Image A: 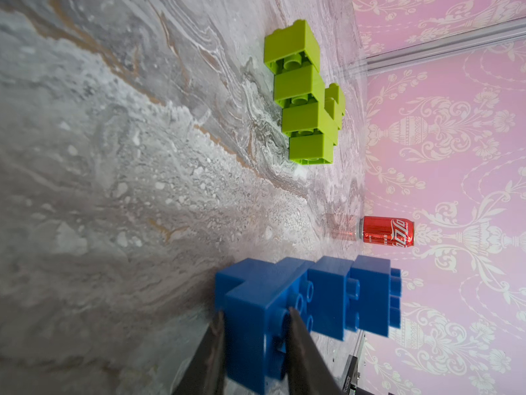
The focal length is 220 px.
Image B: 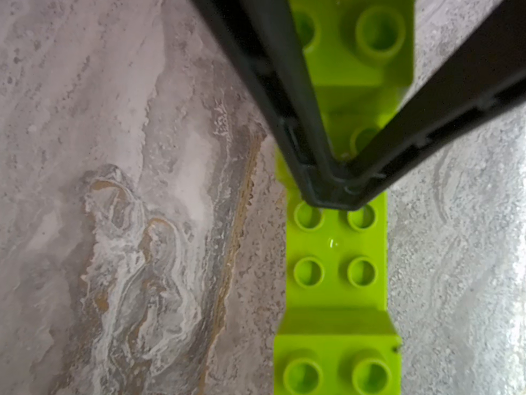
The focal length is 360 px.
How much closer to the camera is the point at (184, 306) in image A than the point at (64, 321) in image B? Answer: 61 mm
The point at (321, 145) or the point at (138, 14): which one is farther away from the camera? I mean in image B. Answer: The point at (138, 14)
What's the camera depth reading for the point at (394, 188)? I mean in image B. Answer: 144 mm
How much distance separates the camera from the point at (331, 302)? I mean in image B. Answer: 102 mm
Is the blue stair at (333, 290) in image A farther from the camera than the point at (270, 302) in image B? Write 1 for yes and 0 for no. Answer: 0
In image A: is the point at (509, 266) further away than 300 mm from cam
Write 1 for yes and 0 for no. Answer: 1
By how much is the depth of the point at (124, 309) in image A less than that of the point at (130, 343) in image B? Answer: 79 mm
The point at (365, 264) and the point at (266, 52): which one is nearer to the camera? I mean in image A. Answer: The point at (365, 264)
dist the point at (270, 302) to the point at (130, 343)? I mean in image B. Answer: 60 mm
